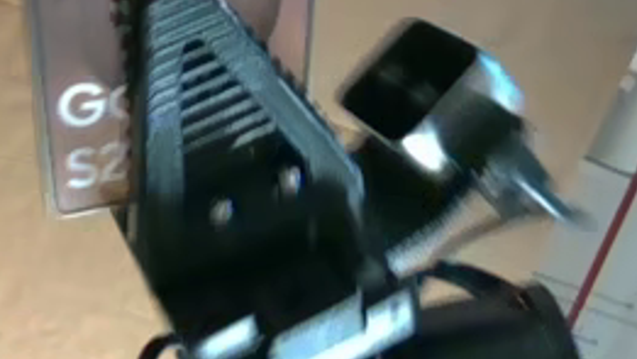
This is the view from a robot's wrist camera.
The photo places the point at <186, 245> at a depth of 210 millimeters.
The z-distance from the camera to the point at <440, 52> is 267 millimeters.
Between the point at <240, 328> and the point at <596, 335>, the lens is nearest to the point at <240, 328>.
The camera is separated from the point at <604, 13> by 896 millimeters.
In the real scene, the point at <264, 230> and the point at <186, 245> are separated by 22 millimeters, point to point.
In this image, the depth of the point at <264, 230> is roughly 218 millimeters.
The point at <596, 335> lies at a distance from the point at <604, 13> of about 2491 millimeters.
